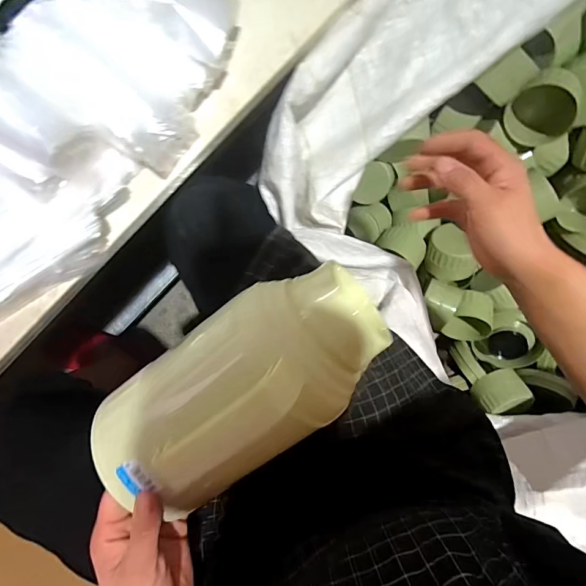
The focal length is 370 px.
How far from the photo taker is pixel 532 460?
0.61m

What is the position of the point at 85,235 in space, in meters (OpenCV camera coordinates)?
(-0.203, -0.055, 0.352)

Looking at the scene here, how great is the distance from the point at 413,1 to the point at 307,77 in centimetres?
18.2

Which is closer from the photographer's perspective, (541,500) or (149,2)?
(149,2)

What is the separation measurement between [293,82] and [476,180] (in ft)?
0.74

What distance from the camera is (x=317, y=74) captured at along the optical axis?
42.7cm

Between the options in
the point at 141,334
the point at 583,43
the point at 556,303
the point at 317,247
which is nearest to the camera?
the point at 556,303

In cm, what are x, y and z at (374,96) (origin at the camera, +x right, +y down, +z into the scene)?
(10.3, -25.4, 49.8)

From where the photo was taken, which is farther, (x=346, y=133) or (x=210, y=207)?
(x=346, y=133)

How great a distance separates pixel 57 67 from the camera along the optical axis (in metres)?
0.32

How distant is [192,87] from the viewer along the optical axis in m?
0.37

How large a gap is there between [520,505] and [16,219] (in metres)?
0.73

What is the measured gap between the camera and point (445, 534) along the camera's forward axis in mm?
228

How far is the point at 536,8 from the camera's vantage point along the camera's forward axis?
1.402ft

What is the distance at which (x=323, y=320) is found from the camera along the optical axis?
0.827 feet

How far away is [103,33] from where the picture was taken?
1.087ft

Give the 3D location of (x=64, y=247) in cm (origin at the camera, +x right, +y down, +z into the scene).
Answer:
(-22.3, -4.3, 35.0)

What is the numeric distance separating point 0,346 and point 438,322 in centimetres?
70.1

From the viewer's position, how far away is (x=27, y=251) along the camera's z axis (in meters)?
0.34

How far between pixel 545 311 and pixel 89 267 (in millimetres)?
440

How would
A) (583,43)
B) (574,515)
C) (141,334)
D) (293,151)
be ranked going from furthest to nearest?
(141,334) > (583,43) > (574,515) > (293,151)

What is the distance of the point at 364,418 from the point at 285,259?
18.4cm

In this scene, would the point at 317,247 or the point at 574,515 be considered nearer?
the point at 317,247
